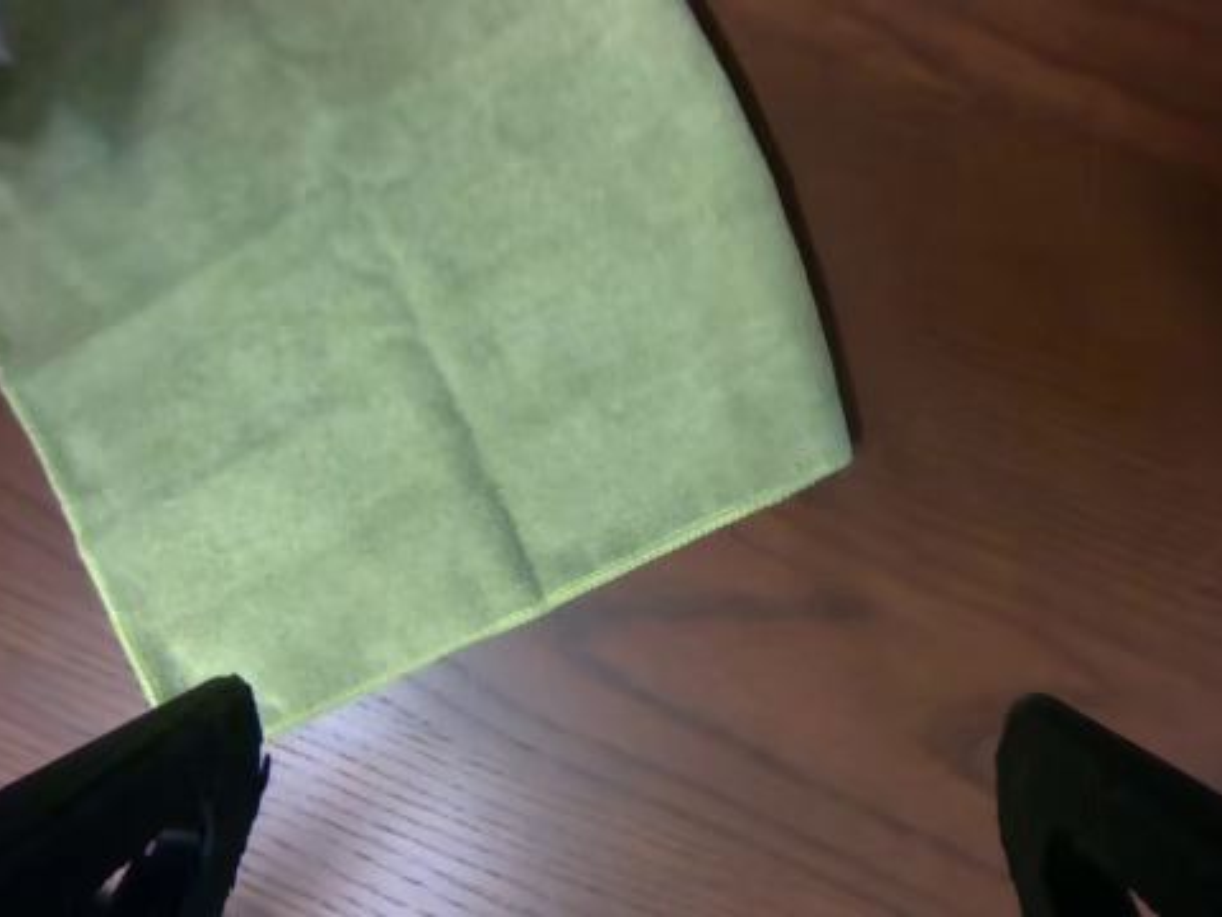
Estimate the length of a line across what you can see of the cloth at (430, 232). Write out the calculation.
Real size ≈ 28.9 cm
Edge pixels: (21, 419), (732, 95)
Size in pixels = sqrt((732 - 21)^2 + (419 - 95)^2) = 781 px
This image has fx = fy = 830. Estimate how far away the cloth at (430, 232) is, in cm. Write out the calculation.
Depth = focal length * real size / size in pixels = 830 * 28.9 / 781 = 30.7 cm
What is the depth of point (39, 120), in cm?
30.9
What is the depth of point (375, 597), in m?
0.298
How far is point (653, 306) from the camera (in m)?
0.293
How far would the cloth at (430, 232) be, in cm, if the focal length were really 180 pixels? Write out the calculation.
Depth = focal length * real size / size in pixels = 180 * 28.9 / 781 = 6.7 cm
